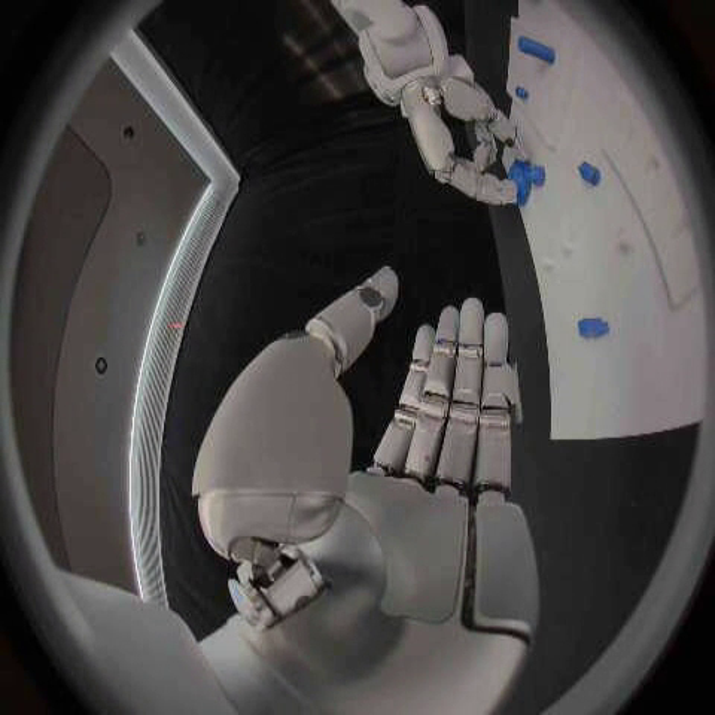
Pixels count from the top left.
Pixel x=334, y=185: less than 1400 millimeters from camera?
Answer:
yes
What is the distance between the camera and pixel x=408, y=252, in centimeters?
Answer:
69.7
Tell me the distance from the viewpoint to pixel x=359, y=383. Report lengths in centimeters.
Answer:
62.9
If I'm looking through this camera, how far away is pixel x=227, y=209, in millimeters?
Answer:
1430
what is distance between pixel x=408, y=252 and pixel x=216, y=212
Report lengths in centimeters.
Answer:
174.9
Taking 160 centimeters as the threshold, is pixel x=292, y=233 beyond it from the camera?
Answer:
no
